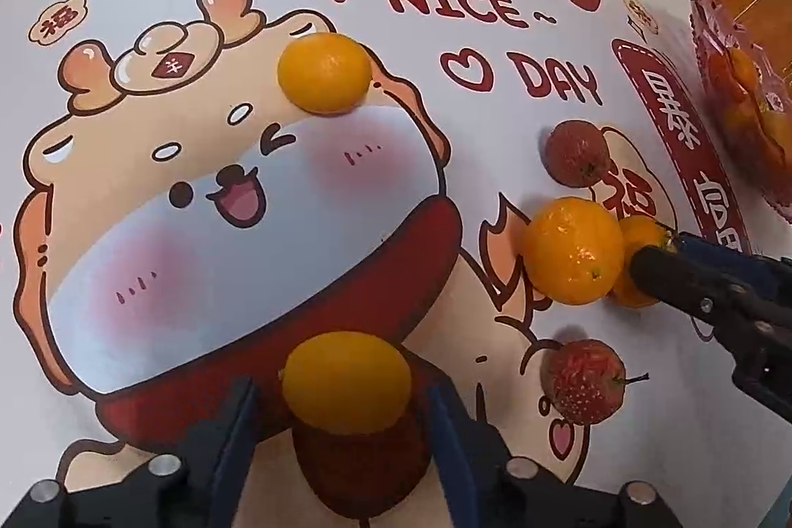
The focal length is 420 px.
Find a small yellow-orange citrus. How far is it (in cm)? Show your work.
Pixel: (345, 383)
Endpoints: (281, 383), (411, 383)
Size in the image = 411 - 281 = 130 px
True size: about 3.6 cm
Depth = focal length * true size / size in the image = 420 * 3.6 / 130 = 11.6 cm
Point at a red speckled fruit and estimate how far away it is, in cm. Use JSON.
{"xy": [584, 383], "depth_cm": 12.3}
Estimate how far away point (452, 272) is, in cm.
14.7
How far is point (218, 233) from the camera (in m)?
0.136
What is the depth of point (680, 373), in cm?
15.8
